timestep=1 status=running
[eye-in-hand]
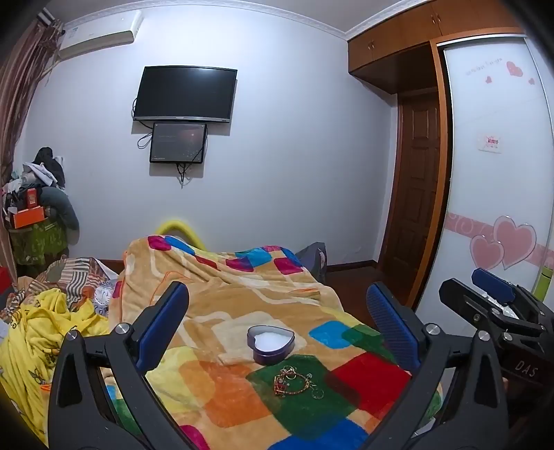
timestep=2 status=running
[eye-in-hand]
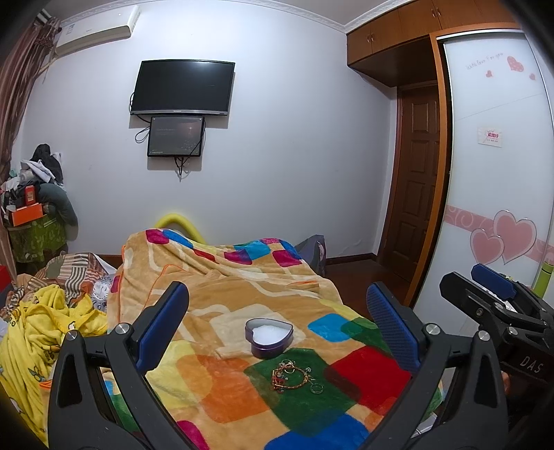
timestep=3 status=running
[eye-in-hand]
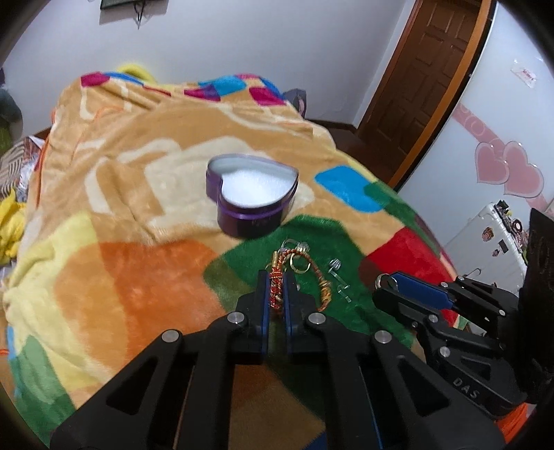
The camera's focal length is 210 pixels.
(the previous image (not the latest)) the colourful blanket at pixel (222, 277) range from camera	0.61m
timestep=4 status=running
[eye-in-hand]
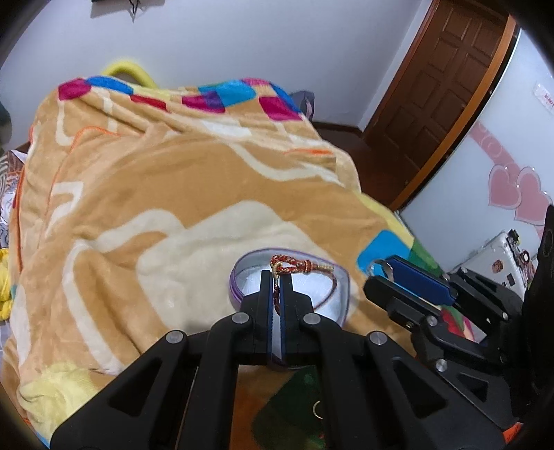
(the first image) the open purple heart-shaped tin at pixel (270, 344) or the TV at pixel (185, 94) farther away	the TV
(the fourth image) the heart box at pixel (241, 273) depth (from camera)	0.17m
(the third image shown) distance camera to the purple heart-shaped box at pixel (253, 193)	0.21m
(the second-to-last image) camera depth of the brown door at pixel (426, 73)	1.11m
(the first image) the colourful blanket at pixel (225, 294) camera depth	0.55m
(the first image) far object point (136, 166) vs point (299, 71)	point (299, 71)
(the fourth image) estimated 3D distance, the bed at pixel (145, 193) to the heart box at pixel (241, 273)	0.13m
